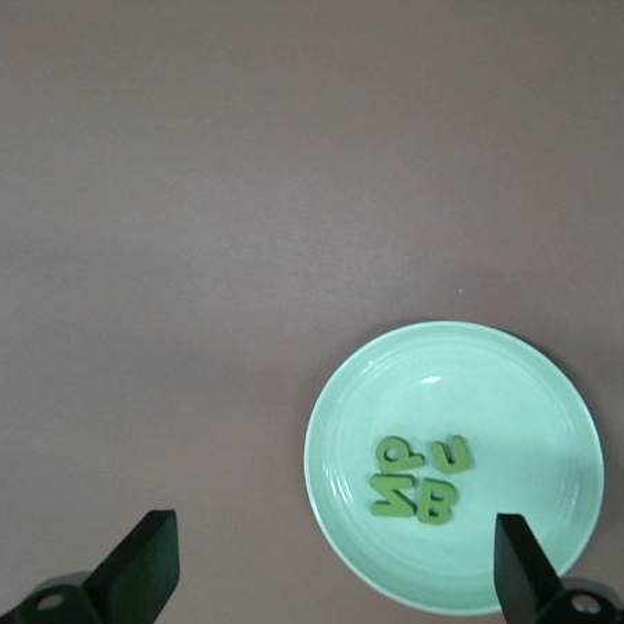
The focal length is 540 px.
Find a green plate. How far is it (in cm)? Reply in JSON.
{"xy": [428, 382], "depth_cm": 37.9}
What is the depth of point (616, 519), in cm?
36.2
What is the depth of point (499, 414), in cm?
37.0
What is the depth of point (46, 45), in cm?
44.4
